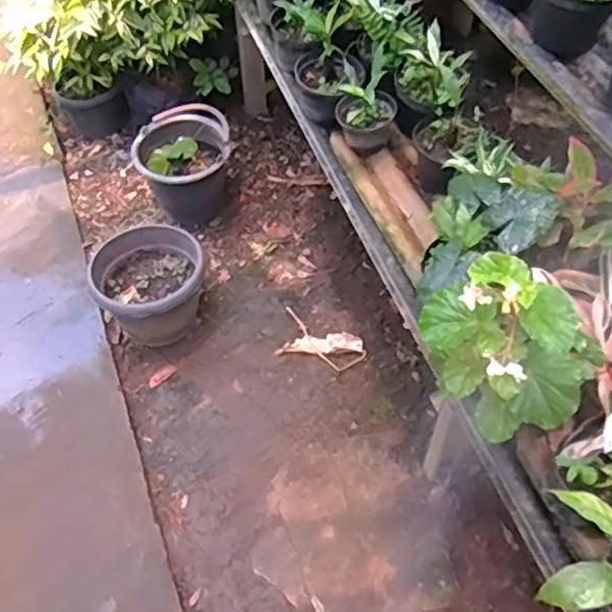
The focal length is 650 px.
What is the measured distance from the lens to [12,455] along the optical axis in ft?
5.118

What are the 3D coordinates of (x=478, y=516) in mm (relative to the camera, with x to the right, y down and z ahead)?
(396, 485, 1543)

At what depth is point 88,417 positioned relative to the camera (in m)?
1.628

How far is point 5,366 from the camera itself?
170.1 cm

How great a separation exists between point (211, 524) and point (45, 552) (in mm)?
366

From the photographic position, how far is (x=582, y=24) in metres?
1.202

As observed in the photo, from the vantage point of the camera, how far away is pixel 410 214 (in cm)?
144.8

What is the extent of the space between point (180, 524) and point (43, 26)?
145.0 cm

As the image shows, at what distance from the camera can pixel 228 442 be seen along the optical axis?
5.295ft

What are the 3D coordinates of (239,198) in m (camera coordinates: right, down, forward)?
(-0.215, -0.349, 2.088)

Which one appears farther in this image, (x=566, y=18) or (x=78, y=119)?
(x=78, y=119)

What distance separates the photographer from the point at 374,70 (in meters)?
1.434

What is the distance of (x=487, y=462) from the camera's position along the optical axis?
1.170 meters

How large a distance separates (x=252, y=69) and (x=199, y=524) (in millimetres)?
1507

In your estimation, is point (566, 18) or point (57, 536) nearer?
point (566, 18)

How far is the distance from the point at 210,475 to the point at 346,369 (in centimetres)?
44.1

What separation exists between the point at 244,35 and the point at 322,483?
1.447 m

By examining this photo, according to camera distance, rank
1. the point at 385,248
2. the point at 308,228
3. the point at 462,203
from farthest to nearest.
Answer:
the point at 308,228, the point at 385,248, the point at 462,203

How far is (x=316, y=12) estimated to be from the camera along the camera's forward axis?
5.344 ft

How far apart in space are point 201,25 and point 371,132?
822 mm

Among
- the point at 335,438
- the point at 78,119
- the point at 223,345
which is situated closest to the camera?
the point at 335,438

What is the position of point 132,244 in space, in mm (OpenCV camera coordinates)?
(-480, -171, 1767)

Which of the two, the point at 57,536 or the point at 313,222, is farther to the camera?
the point at 313,222
